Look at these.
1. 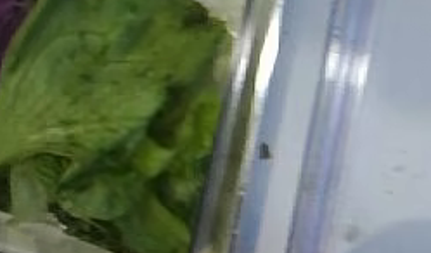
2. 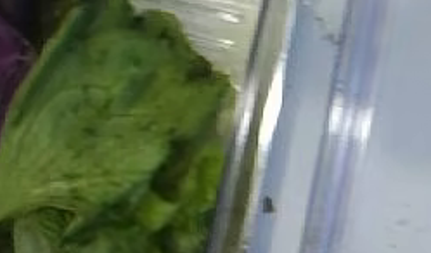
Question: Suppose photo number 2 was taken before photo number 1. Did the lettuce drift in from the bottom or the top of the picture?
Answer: the bottom

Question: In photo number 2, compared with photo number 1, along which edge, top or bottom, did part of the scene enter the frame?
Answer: top

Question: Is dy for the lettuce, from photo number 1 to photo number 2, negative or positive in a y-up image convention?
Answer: negative

